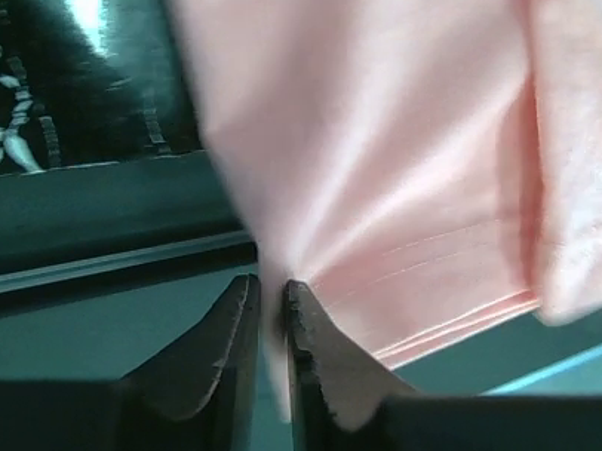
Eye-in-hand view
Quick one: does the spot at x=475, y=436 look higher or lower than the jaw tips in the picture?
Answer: lower
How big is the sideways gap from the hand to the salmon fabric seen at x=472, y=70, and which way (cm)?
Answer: right: 6.3 centimetres
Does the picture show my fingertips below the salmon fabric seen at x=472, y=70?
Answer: yes
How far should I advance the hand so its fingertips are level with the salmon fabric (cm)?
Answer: approx. 7.5 centimetres
